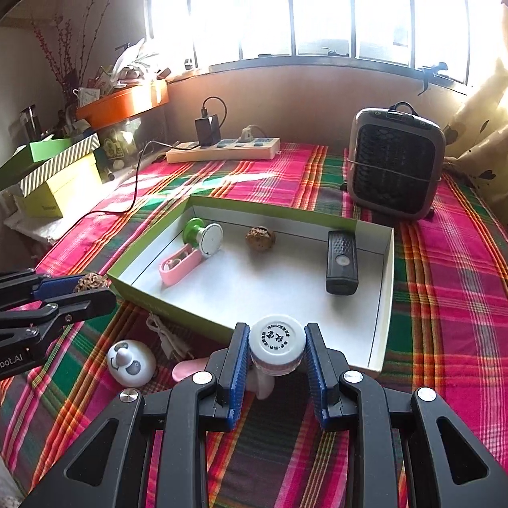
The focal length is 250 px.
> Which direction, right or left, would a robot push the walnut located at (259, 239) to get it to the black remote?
right
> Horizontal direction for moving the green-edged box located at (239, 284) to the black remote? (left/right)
right
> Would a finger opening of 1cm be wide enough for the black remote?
No.
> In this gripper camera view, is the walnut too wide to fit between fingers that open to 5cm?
No.
